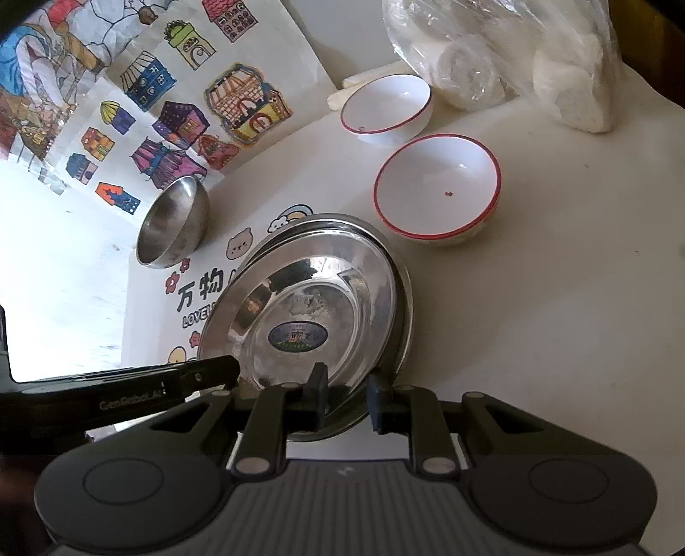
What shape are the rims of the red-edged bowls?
The rims of the red-edged bowls are round.
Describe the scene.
A black gripper reaches over a pale tabletop holding shiny metal dishes, a small metal bowl and two white bowls with red rims. Colorful drawings of little buildings are at the upper left, and a clear plastic bag with white contents sits at the top.
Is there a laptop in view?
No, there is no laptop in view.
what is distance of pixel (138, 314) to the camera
15.2 in
